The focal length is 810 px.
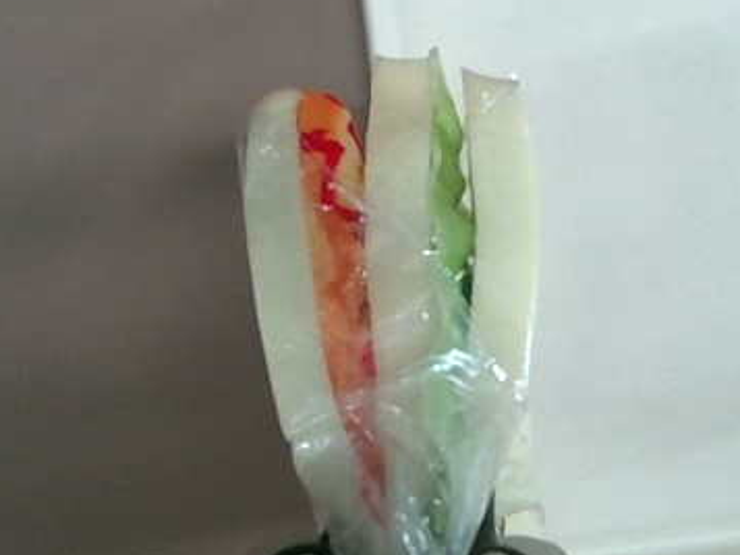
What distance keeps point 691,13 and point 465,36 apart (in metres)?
0.074

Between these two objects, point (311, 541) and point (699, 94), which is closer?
point (311, 541)

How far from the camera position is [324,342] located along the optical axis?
0.129m

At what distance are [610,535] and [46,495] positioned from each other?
0.212 meters

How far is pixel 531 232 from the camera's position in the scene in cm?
13.6

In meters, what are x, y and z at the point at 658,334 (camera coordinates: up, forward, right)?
(-0.021, 0.280, 0.104)

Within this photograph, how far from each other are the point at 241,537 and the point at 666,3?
24.7cm

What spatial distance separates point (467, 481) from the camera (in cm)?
12.0

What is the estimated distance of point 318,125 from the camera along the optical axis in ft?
0.484

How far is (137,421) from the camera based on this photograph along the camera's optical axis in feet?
1.004

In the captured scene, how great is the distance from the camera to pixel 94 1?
25.9 cm

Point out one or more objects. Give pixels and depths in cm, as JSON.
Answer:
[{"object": "sandwich", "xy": [396, 336], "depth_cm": 12.7}]

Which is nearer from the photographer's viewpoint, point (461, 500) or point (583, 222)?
point (461, 500)

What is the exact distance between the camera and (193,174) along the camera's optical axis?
275 mm

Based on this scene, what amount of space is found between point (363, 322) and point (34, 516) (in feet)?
0.794

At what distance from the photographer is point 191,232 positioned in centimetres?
28.2

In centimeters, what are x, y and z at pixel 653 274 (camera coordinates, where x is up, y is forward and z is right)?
(0.1, 27.3, 10.0)

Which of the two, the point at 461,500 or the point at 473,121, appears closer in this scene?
the point at 461,500
